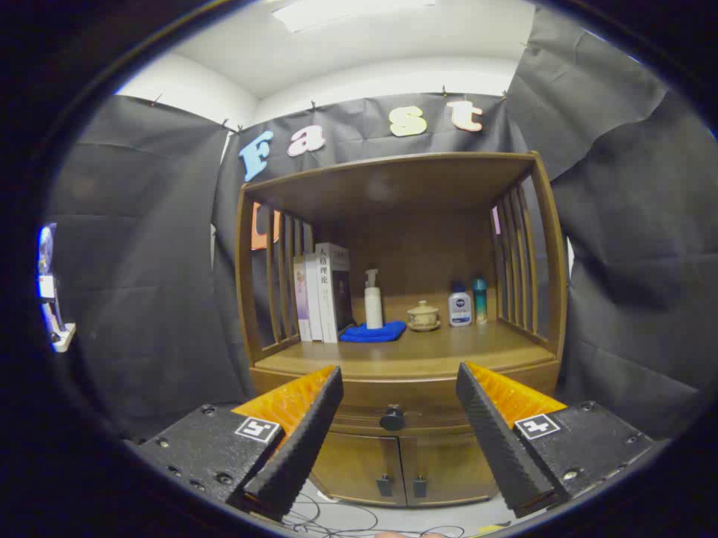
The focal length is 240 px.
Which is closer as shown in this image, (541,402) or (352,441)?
(541,402)

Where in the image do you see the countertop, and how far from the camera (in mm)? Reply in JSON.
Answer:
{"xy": [408, 355], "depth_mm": 416}

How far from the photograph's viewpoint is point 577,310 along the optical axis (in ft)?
2.076

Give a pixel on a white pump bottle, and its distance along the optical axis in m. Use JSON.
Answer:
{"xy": [373, 300], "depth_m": 0.635}

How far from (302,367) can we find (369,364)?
0.121 metres

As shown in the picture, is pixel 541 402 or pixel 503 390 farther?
pixel 503 390

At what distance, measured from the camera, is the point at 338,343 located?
54.3 centimetres

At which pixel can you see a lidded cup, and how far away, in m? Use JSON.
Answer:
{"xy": [423, 315], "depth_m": 0.568}

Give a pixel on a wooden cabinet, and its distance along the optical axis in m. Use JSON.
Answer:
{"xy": [400, 224], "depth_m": 0.673}

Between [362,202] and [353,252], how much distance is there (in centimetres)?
20.2

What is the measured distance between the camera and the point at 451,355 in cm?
38.0

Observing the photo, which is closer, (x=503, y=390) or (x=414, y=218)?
(x=503, y=390)

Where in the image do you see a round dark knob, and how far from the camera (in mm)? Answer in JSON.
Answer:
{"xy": [392, 418], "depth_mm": 265}

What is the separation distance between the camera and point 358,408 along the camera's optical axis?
0.317 meters

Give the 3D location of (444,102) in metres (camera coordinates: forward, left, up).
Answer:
(1.031, -0.446, 1.162)

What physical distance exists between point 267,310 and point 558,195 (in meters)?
1.453

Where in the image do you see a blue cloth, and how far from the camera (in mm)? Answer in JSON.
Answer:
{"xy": [373, 333], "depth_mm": 541}

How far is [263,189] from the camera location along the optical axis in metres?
0.426

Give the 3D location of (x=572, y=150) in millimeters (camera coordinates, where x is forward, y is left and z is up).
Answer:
(562, -839, 583)

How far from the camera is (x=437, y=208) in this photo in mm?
594

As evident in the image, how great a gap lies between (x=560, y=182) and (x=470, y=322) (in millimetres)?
807

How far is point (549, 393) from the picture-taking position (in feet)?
0.790

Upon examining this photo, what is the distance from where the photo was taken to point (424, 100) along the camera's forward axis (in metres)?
1.059
